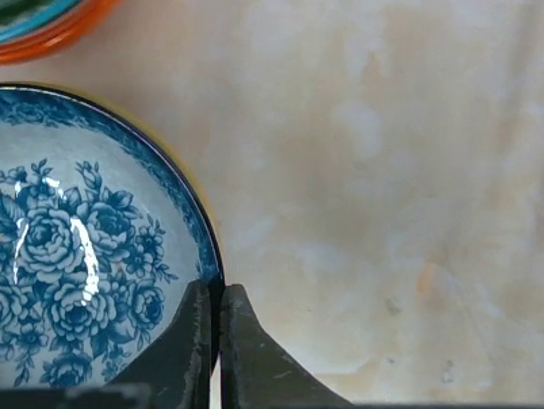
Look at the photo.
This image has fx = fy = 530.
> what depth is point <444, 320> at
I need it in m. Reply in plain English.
Point <444, 320> sits 0.234 m from the camera.
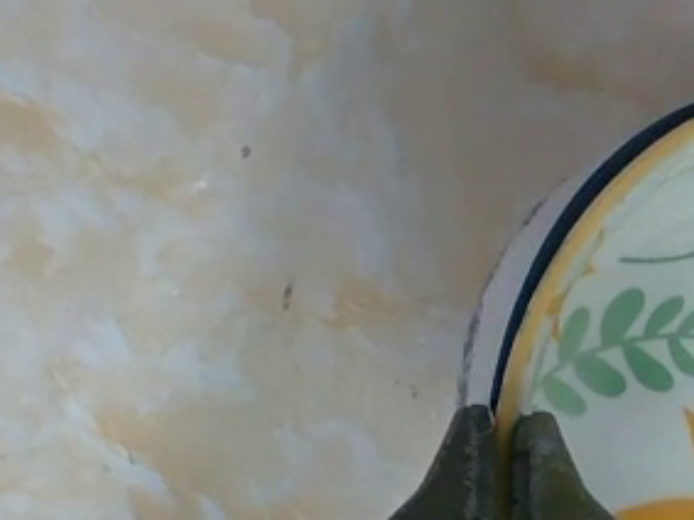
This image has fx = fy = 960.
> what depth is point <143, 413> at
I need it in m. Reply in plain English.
Point <143, 413> sits 0.239 m from the camera.
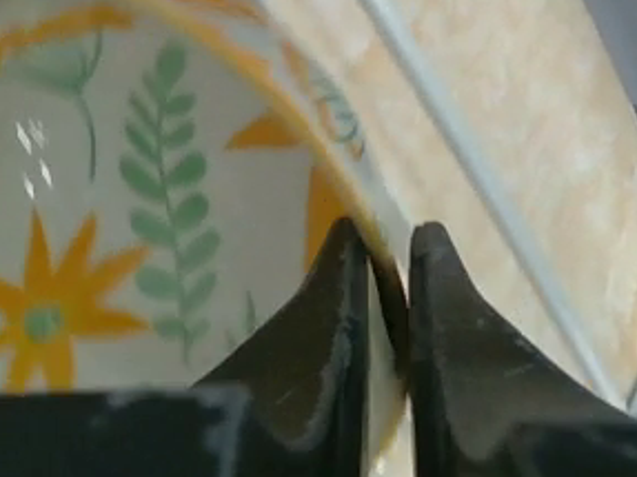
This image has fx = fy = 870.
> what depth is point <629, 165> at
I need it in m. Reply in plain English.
Point <629, 165> sits 0.477 m from the camera.
